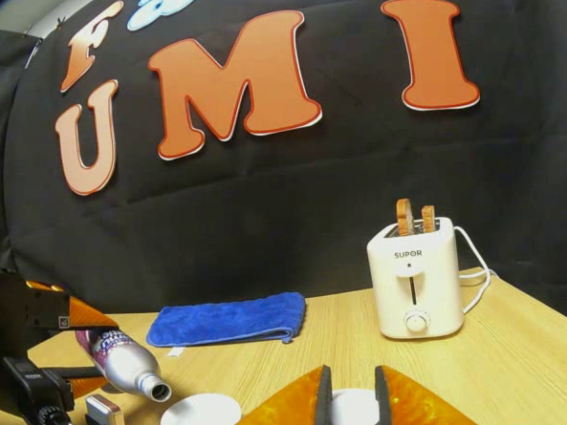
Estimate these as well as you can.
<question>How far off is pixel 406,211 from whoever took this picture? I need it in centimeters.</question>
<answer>42.8 centimeters</answer>
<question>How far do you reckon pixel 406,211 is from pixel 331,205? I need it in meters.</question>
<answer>0.170 meters</answer>
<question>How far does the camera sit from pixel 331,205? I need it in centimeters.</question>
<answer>56.9 centimeters</answer>
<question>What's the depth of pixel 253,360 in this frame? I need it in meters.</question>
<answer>0.404 meters</answer>
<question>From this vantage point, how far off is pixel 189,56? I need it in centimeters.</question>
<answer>58.4 centimeters</answer>
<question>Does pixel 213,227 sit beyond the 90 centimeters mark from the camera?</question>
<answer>Nope</answer>
